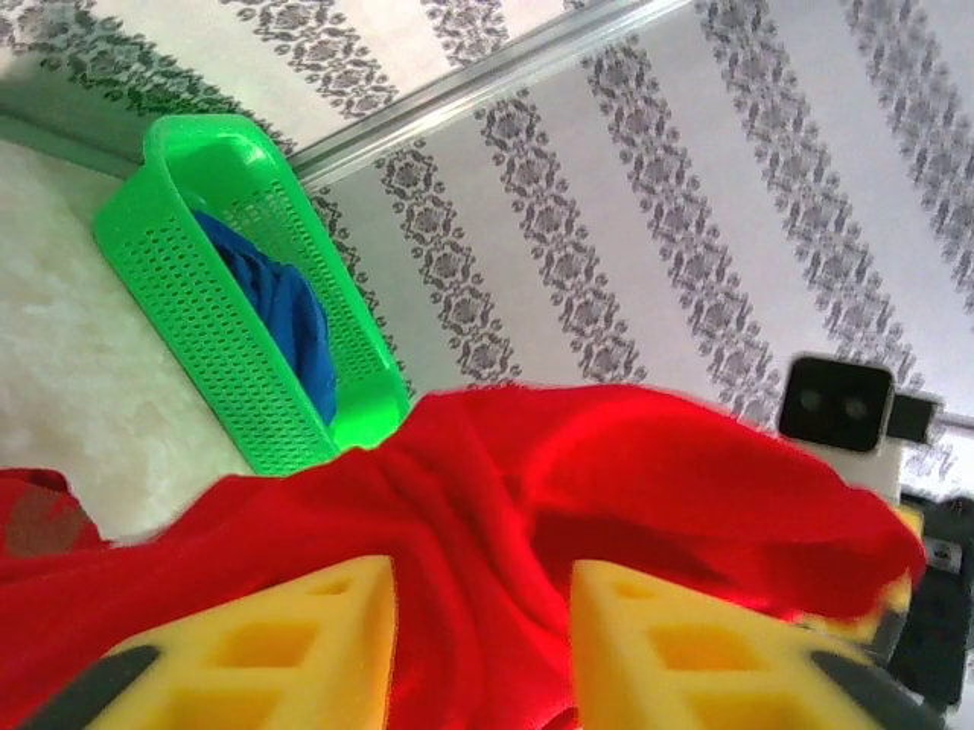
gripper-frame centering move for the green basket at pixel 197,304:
left 8.6 in / down 3.3 in
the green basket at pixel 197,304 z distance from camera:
18.0 in
